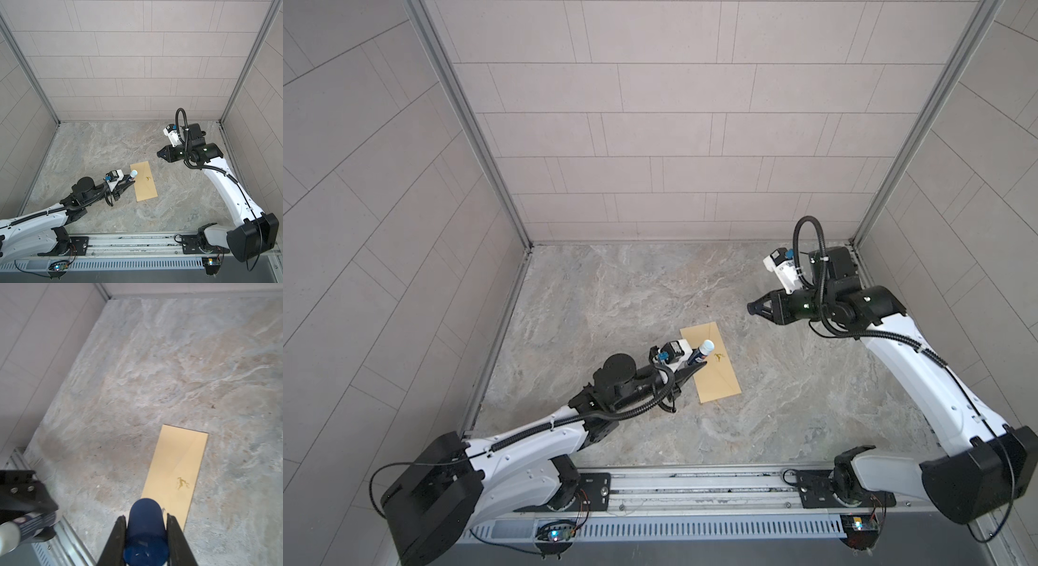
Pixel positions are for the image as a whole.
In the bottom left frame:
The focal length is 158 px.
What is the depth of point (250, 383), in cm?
33.1
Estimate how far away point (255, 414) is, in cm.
31.2
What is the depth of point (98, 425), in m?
0.50
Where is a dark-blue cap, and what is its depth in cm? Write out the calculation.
Position in the image: (146, 530)
Opposite edges: (126, 532), (166, 532)
Size in pixels = 166 - 126 = 40 px
True size: about 2.0 cm
Distance from the camera = focal length * true size / size in pixels = 158 * 2.0 / 40 = 7.9 cm
